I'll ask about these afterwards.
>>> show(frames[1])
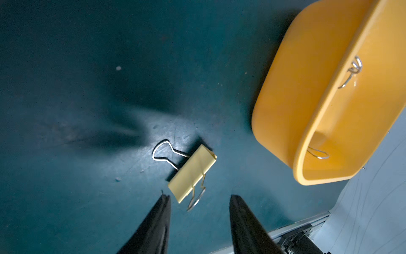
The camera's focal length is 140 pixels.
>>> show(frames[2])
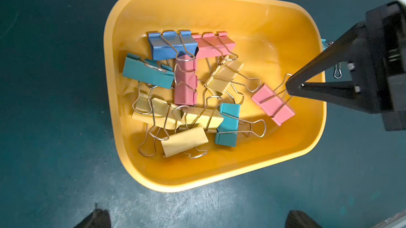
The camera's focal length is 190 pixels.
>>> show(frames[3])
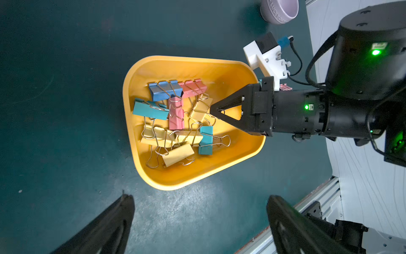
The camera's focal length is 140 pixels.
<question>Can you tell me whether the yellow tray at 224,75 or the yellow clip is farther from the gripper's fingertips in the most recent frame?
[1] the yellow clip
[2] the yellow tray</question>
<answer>[2] the yellow tray</answer>
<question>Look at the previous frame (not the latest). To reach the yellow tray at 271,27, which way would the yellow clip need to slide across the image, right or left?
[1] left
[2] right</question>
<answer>[2] right</answer>
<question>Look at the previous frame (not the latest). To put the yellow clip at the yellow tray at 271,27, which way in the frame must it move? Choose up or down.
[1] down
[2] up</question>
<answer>[2] up</answer>
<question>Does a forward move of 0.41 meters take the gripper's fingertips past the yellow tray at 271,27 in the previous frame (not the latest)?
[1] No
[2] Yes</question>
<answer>[2] Yes</answer>
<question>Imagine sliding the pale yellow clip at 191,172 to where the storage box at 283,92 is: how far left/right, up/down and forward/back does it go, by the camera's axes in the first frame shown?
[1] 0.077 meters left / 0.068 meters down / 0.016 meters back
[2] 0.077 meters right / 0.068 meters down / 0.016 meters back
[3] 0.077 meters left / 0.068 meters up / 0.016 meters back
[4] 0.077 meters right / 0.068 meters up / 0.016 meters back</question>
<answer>[4] 0.077 meters right / 0.068 meters up / 0.016 meters back</answer>
